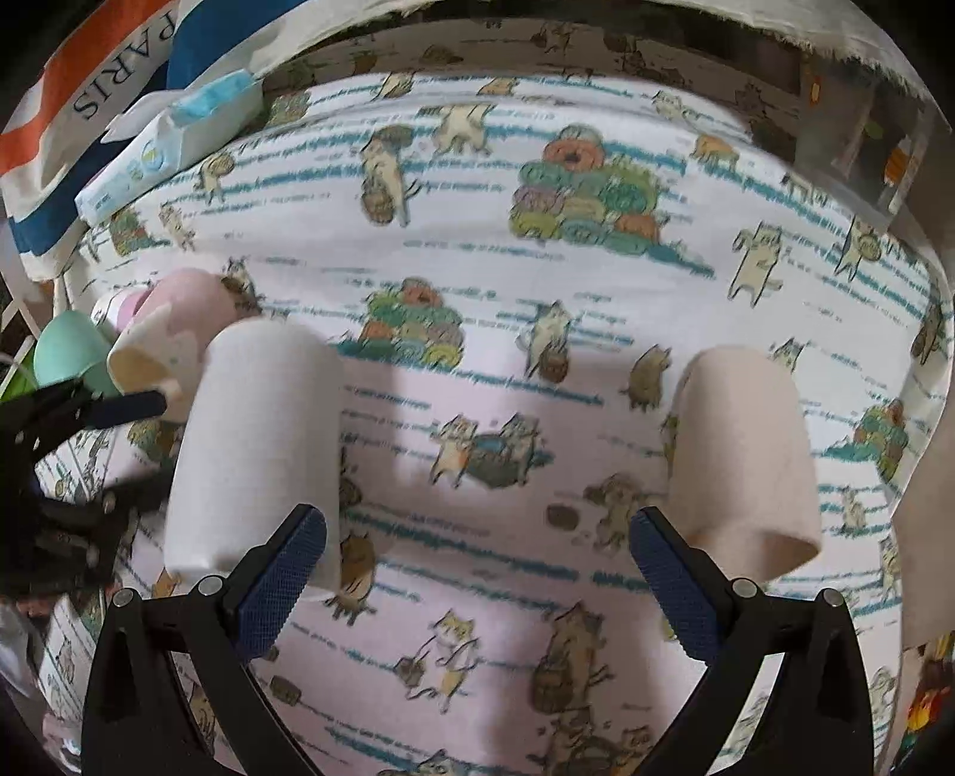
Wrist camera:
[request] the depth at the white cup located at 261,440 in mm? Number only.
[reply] 116
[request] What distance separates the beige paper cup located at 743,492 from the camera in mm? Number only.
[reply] 108
